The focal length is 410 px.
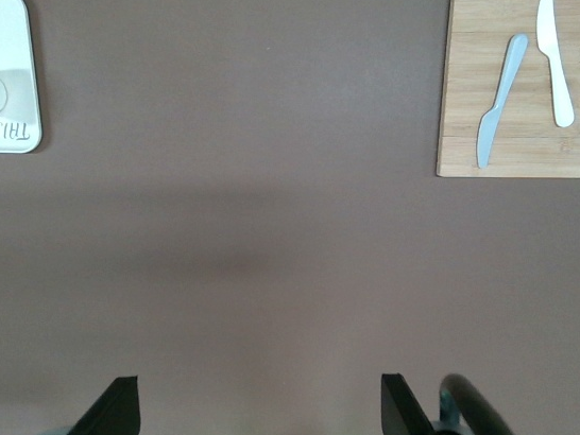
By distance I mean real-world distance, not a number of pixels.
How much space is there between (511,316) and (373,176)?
0.309 metres

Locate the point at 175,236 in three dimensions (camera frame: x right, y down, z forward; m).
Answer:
(-0.173, 0.029, 0.621)

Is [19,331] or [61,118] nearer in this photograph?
[61,118]

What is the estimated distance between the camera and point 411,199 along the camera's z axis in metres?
0.597

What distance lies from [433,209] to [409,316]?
171 mm

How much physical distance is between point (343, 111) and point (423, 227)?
0.204m

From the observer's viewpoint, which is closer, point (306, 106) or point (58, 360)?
point (306, 106)

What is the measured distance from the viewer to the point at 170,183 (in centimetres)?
60.5

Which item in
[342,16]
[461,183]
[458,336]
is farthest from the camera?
[458,336]

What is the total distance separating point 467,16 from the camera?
1.777 ft

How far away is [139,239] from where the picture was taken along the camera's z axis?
2.047ft

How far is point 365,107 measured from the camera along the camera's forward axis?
1.882 feet

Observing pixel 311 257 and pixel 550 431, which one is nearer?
pixel 311 257

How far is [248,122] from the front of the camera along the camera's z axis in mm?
584

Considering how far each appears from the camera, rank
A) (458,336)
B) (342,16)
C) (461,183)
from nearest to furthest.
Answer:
(342,16) → (461,183) → (458,336)

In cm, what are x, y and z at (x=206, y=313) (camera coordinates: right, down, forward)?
(-13.2, 15.3, 64.5)

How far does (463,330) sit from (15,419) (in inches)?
30.64

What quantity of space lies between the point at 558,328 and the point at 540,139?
0.296 meters

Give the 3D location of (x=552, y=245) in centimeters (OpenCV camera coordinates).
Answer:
(38.7, 4.2, 60.3)

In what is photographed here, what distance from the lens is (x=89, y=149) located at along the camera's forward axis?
1.965 feet

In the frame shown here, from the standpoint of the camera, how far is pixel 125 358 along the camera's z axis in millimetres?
667

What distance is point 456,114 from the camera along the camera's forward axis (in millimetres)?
562

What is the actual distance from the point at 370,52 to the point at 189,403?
2.025 ft
